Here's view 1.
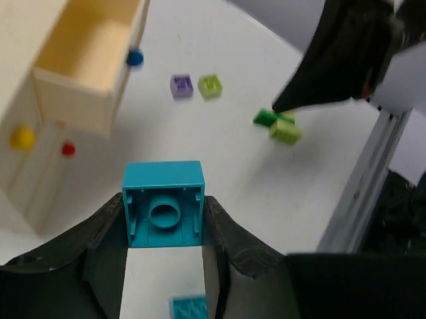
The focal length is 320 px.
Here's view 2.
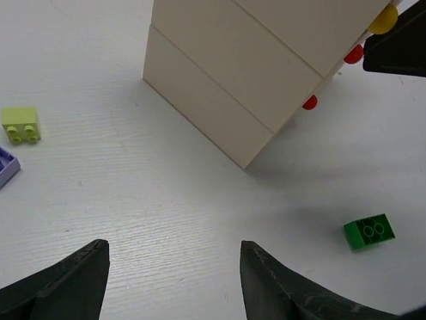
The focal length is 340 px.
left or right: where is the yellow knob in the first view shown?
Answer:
left
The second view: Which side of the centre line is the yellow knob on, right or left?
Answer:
right
